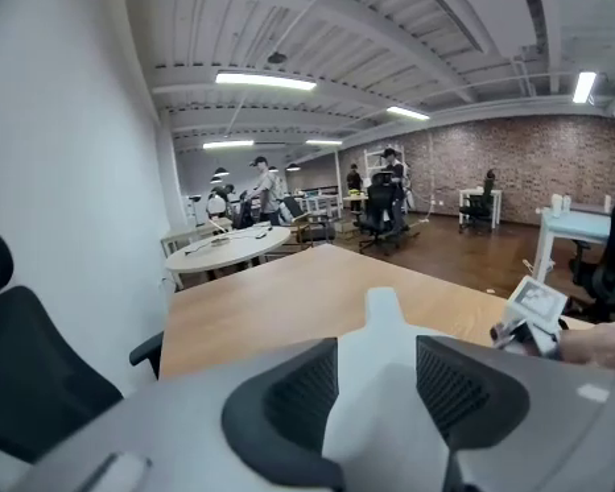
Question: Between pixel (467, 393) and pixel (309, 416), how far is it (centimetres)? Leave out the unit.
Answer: 7.0

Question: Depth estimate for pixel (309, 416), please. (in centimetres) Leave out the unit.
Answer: 7.9

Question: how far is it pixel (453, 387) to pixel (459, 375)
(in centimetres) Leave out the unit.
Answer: 0.8

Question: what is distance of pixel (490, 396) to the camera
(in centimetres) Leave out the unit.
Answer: 3.8

